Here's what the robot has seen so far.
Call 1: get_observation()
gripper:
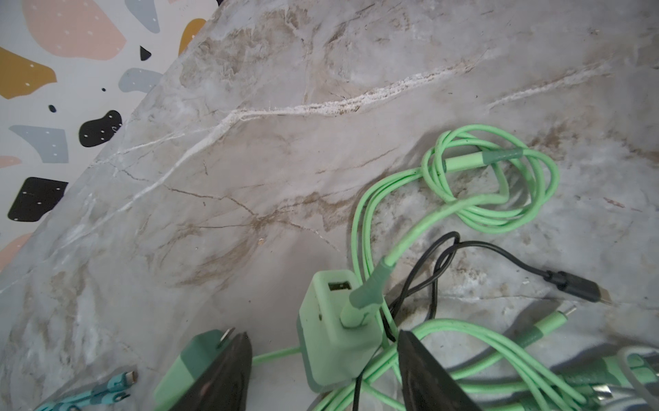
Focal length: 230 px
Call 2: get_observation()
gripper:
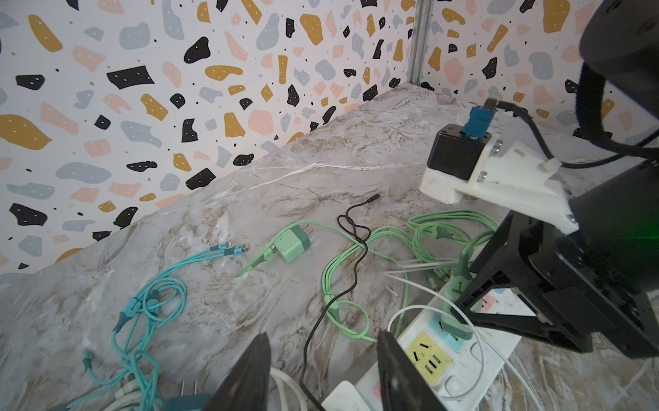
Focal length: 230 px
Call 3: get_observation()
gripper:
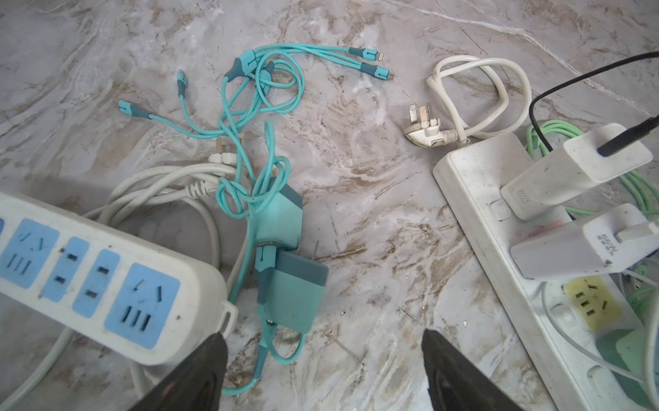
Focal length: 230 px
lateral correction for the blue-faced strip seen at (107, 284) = Left.
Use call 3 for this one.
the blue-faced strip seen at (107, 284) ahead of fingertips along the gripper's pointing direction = 1.4 in.
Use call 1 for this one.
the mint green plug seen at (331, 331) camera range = 3.8 in.
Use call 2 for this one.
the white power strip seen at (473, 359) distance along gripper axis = 2.9 in.
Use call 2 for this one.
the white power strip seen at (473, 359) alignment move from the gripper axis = Right by 5.6 in, then down by 5.0 in.
